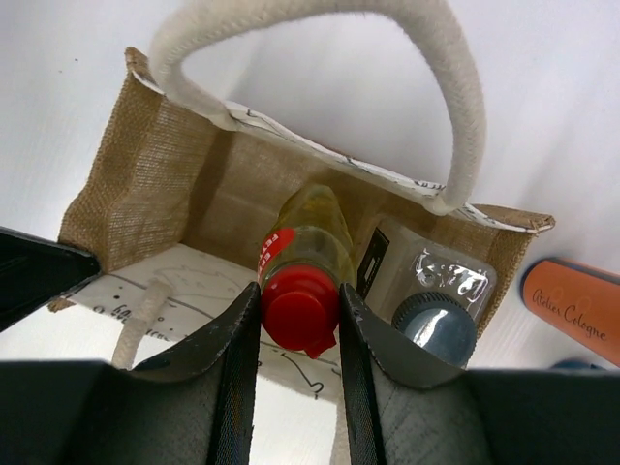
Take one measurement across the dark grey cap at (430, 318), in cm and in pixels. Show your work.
Physical size ≈ 3.4 cm
Edges: (403, 301), (473, 346)
Size in the image = sqrt((473 - 403)^2 + (346 - 301)^2) = 83 px
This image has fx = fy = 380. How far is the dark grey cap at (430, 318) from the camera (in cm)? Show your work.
Depth = focal length * physical size / size in the image = 380 * 3.4 / 83 = 15.6 cm
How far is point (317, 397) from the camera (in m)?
0.192
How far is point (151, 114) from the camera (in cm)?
19.7
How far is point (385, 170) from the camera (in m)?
0.177
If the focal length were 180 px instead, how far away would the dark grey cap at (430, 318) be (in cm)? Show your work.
Depth = focal length * physical size / size in the image = 180 * 3.4 / 83 = 7.4 cm
